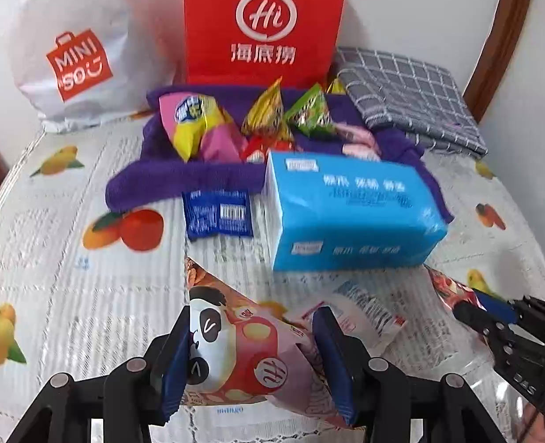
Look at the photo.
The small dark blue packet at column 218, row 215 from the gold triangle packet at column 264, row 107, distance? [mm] ~128 millimeters
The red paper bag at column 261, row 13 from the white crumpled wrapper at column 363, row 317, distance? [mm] ~385 millimeters
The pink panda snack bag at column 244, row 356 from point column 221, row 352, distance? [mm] ~8 millimeters
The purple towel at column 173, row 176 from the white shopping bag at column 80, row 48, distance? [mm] ~254 millimeters
